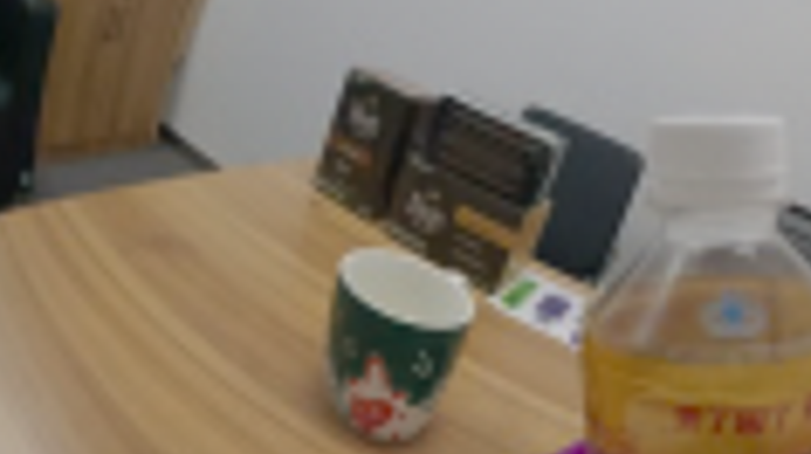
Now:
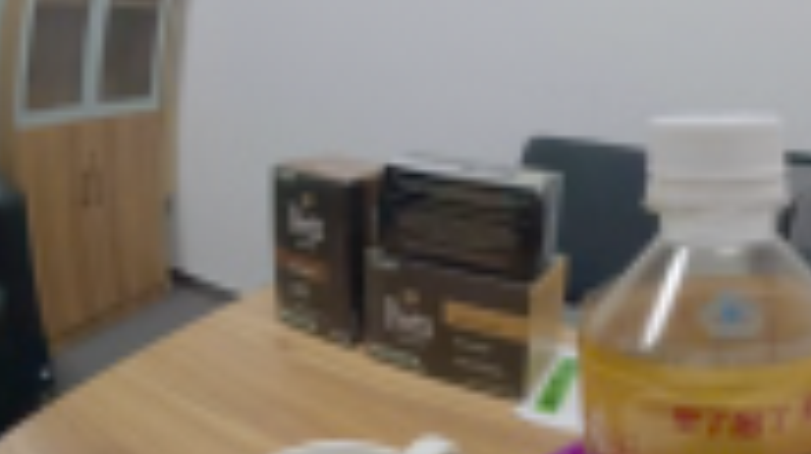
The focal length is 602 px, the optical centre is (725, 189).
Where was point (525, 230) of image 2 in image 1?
[533, 171]
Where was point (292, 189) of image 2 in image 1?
[361, 89]
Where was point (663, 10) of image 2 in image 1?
[676, 30]
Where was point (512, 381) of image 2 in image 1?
[490, 278]
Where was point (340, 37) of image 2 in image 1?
out of view
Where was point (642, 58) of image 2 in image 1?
[645, 67]
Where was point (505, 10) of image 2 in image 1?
out of view
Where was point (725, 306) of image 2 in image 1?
moved
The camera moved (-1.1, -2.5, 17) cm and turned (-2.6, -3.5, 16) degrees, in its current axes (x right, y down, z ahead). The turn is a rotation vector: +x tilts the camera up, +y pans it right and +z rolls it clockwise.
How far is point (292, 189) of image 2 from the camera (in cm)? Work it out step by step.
Match in image 1: (361, 89)
Lens distortion: too large to triangulate
Estimated depth ≈ 40.6 cm
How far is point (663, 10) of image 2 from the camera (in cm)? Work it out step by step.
Match in image 1: (676, 30)
Lens distortion: small
Without the rotation = (676, 30) rotated by (2.6, 3.5, -16) degrees = (666, 16)
Disparity in y = 16 - 10 = 6 px, too small to triangulate
Estimated depth ≈ 158.7 cm
